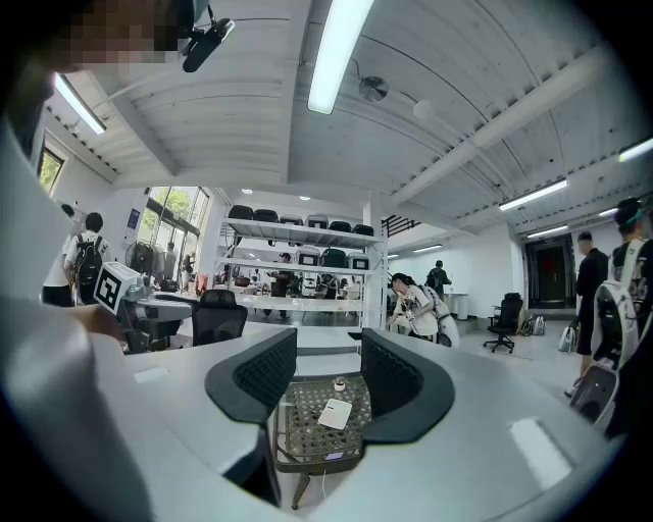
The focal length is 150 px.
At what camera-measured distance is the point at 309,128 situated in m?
1.414

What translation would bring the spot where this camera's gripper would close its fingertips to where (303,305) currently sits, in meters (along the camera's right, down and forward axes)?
(-0.251, 0.492, 1.462)

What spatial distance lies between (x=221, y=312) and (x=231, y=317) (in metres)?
0.098

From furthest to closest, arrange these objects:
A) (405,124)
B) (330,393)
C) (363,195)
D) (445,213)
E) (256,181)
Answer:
1. (445,213)
2. (363,195)
3. (256,181)
4. (405,124)
5. (330,393)

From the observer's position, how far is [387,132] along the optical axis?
1.359 meters

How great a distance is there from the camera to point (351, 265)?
6.246 feet

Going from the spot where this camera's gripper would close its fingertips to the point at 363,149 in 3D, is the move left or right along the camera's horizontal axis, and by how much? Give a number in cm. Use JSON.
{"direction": "right", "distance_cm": 45.6}

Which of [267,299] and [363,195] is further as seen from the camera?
[363,195]

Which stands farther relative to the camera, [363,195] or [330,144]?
[363,195]

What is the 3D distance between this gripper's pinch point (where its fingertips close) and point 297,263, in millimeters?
1695

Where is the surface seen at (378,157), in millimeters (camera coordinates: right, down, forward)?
(665, -1284, 1777)

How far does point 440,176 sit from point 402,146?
2.194ft

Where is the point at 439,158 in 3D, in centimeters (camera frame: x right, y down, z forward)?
(147.1, -126.7, 155.8)

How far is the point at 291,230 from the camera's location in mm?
1768

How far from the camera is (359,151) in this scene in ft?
5.617

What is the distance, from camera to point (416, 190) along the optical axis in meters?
2.038

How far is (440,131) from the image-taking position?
116.9 cm

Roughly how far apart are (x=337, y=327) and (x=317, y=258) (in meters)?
1.092

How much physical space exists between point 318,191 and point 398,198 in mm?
1366

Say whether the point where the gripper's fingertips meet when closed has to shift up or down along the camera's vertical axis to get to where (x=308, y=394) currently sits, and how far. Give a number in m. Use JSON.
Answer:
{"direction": "down", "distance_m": 0.750}

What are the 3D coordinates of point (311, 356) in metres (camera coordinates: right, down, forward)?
(-0.233, 1.479, 1.965)

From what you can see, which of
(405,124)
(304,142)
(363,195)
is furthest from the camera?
(363,195)

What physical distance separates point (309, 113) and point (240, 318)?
6.930ft

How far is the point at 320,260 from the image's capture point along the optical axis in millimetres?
1903

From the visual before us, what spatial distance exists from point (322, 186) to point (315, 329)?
2.172 metres

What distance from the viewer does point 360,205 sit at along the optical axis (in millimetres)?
2612
